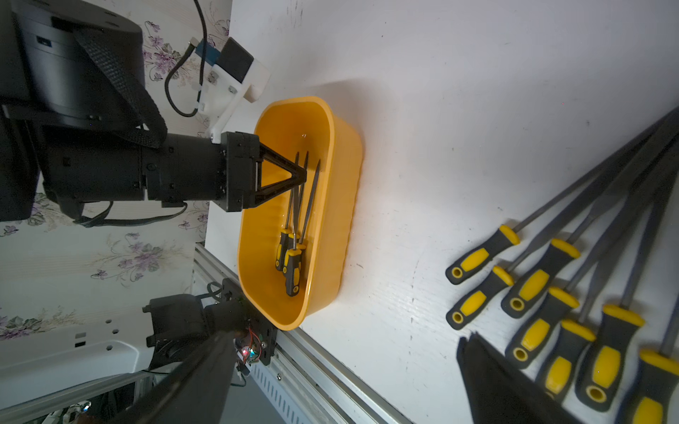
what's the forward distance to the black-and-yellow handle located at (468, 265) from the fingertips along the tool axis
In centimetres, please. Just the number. 9
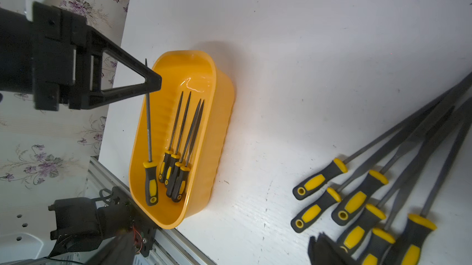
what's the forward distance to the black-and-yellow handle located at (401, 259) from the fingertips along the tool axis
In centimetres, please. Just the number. 4
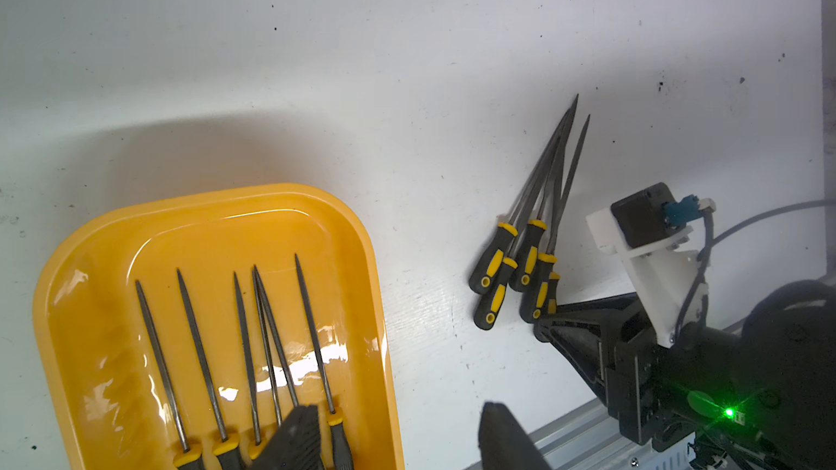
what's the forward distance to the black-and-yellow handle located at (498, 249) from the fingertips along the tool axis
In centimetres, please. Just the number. 21
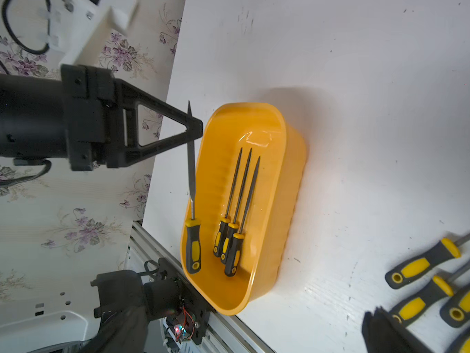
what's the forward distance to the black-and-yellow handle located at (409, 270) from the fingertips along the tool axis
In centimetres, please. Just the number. 9
